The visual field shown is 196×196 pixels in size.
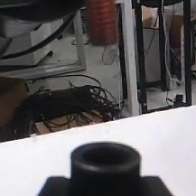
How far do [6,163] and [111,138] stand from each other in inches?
6.58

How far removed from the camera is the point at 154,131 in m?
0.716

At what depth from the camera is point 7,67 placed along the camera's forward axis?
10.224 ft

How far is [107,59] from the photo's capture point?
310.7cm

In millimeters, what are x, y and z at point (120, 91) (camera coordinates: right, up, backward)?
(132, 37, -2578)

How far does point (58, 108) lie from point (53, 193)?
194.8 centimetres

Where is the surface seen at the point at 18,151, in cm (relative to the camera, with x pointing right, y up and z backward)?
(-12.6, -8.4, -70.4)

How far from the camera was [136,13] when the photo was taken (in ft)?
6.695

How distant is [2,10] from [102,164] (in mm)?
93

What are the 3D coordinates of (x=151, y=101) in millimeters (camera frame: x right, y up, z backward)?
(296, -20, -2447)

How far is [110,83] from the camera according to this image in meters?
2.706

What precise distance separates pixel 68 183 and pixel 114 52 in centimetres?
314.3

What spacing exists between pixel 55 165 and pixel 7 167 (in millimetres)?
72

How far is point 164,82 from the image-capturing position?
258.1 centimetres

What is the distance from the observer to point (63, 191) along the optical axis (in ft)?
0.349

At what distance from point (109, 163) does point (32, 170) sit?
0.554 meters

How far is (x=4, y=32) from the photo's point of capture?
24.4 cm

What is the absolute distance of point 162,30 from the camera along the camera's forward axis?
2.429m
